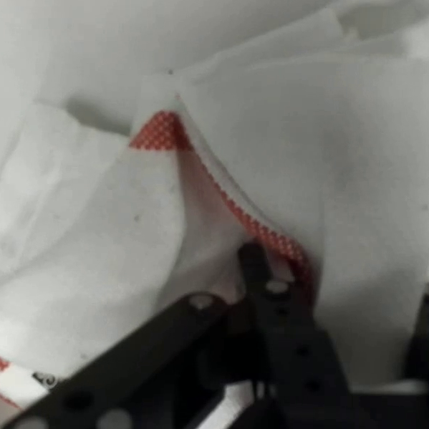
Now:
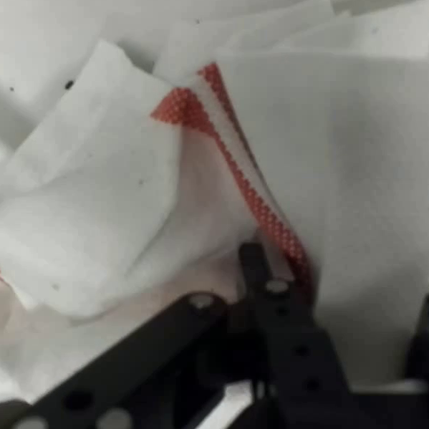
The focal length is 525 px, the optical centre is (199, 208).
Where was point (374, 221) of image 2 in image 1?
moved
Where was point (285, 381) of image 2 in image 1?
on the gripper
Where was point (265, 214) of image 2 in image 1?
moved
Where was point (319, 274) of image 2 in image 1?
moved
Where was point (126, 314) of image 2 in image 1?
out of view
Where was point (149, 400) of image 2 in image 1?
on the gripper
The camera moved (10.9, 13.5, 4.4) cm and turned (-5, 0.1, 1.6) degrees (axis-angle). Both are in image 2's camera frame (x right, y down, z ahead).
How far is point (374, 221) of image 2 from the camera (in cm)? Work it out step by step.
Same point in image 1: it moved, so can't triangulate
Depth ~ 12.2 cm
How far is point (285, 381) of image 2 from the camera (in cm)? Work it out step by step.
Same point in image 1: it moves with the camera, so can't triangulate
Depth ~ 8.9 cm
